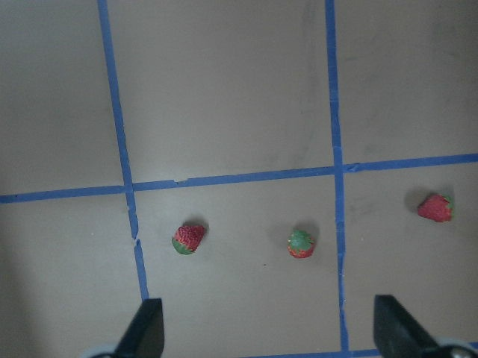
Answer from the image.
**Question:** Lateral offset direction of the small red strawberry at x=437, y=208 relative to the TCP: left or right? Reply in plain English.
**Answer:** To bring the tool in line with the small red strawberry at x=437, y=208, nudge it right.

**Question:** Range to the small red strawberry at x=437, y=208? Reply in plain English.
**Answer:** The z-distance from the camera to the small red strawberry at x=437, y=208 is 37.5 centimetres.

**Question:** Vertically, in the gripper's view, how far is the small red strawberry at x=437, y=208 from the jaws' center line? Reply in plain English.
**Answer:** In the eye-in-hand camera, the up/down gap between the gripper's aim and the small red strawberry at x=437, y=208 is 0.5 centimetres up.

